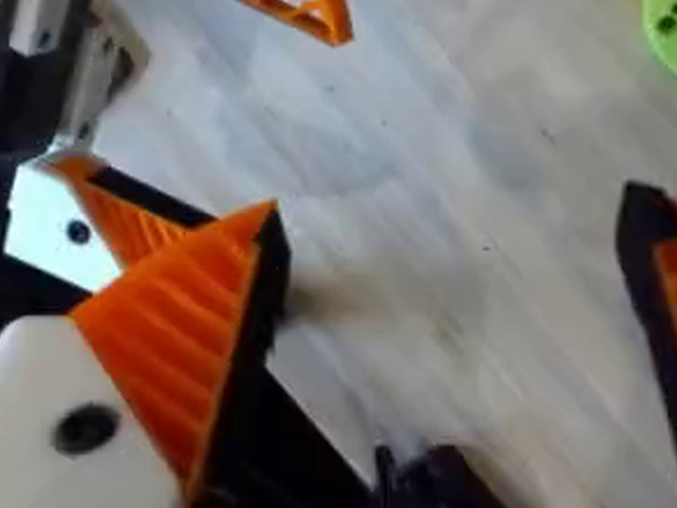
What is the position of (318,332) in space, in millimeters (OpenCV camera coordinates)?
(-11, 48, 532)

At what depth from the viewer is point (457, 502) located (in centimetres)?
52.2

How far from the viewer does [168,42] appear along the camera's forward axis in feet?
1.650

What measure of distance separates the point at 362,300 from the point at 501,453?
12.7 centimetres

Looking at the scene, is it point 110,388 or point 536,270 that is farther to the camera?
point 536,270

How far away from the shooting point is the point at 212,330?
0.151 m

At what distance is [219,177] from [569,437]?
0.857 feet

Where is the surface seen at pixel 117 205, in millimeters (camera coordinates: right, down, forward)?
(-86, -19, 345)

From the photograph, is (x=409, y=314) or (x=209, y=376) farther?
(x=409, y=314)

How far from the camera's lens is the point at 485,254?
0.482 m

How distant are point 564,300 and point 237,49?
9.27 inches

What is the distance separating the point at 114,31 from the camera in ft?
1.681

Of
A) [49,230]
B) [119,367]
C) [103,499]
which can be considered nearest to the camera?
[103,499]

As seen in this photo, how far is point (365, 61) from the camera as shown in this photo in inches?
18.41

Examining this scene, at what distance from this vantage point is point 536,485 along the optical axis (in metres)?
0.518

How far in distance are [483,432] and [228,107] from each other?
248 millimetres

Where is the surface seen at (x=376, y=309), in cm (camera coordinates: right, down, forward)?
(2.4, 3.3, 51.5)

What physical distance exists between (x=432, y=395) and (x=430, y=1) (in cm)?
23.5

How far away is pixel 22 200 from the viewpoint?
0.345m

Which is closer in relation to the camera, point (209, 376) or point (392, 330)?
point (209, 376)

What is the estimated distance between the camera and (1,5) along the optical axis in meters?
0.298

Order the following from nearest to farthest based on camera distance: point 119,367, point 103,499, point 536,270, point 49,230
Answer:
point 103,499, point 119,367, point 49,230, point 536,270

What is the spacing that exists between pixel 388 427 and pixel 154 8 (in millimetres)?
289
